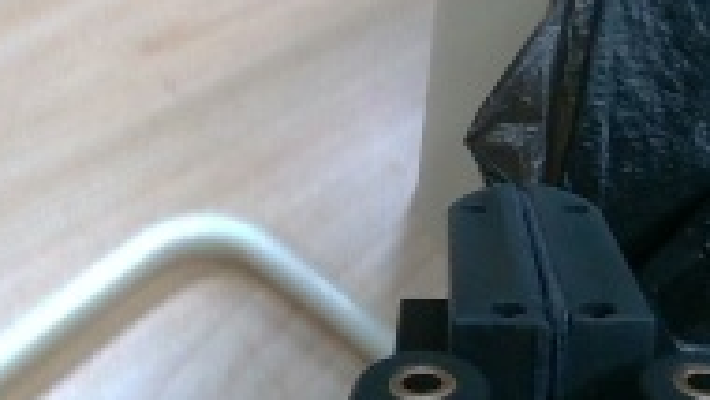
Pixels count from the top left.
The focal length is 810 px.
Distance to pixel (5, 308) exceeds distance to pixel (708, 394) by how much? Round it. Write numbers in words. Sixteen centimetres.
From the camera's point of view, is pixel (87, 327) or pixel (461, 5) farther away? Pixel (87, 327).
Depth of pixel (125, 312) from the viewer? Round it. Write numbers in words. Twenty-three centimetres.
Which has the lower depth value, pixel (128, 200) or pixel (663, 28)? Pixel (663, 28).
